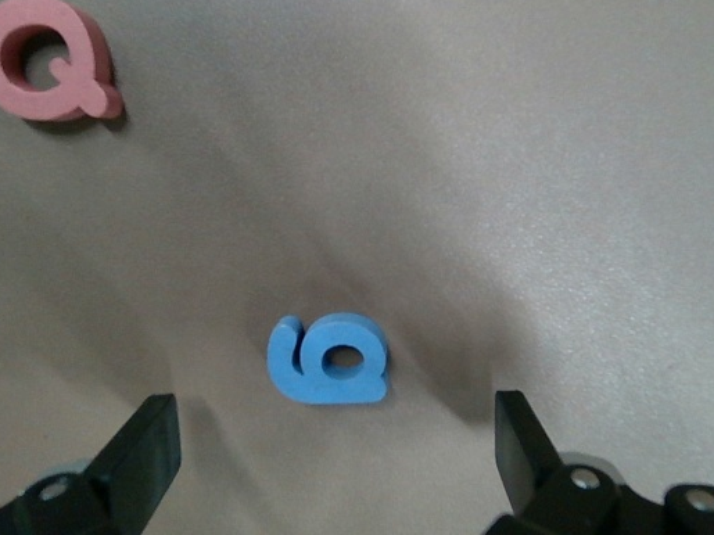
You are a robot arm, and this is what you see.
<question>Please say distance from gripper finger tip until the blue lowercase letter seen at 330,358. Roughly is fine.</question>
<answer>Approximately 2 cm</answer>
